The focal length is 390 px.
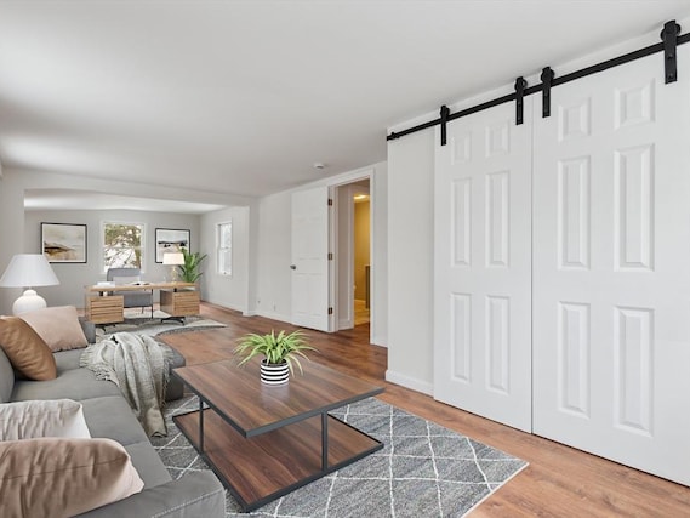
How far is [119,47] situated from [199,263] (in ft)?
26.2

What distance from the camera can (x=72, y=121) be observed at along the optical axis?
10.4ft

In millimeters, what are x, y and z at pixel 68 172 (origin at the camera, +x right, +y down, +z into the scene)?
(-3676, -1144, 4974)

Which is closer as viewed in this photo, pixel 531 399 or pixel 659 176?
pixel 659 176

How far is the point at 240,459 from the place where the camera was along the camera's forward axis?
2.05 metres

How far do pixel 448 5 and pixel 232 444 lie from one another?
255 cm

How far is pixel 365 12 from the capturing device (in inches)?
73.2

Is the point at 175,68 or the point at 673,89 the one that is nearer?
the point at 673,89

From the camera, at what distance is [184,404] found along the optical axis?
2801 millimetres

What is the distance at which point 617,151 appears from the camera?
216 centimetres

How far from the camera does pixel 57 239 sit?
8202 mm

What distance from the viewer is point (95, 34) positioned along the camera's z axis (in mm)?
1955

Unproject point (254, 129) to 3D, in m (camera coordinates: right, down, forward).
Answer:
(-0.83, -1.18, 3.48)

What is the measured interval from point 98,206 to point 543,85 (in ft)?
28.3

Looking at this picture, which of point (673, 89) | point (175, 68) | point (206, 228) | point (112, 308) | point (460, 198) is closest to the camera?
point (673, 89)

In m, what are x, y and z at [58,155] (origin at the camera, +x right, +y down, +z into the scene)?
(-3.21, -1.16, 4.20)

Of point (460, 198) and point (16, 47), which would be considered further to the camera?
point (460, 198)

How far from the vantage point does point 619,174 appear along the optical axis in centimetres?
216

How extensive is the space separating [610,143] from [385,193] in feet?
9.18

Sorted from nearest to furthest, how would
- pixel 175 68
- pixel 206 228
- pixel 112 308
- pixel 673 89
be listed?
pixel 673 89
pixel 175 68
pixel 112 308
pixel 206 228

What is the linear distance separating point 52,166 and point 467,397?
5333 mm

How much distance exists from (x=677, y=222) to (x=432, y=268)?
1525 millimetres

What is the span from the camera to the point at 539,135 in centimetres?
248
